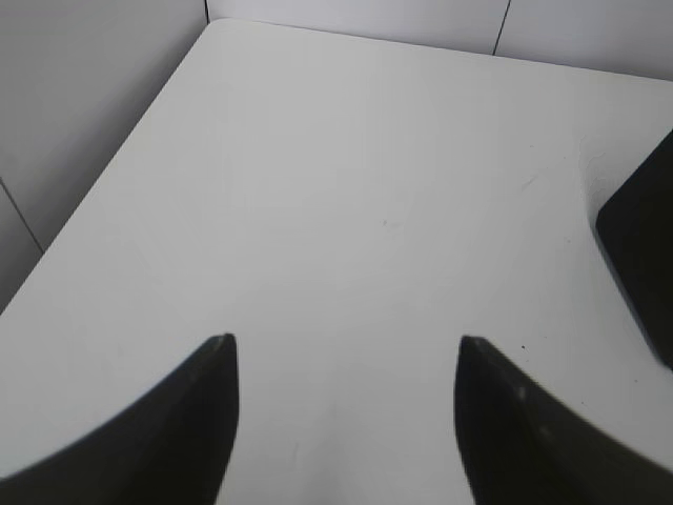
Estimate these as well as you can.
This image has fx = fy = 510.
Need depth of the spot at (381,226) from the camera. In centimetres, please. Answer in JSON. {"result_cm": 42.6}
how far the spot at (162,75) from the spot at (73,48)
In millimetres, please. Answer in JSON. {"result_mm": 150}
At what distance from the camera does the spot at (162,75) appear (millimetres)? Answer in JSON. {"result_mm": 572}
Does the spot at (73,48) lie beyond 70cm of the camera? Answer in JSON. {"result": false}
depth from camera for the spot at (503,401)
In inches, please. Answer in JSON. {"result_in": 3.6}
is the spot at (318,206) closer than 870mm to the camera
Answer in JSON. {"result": true}
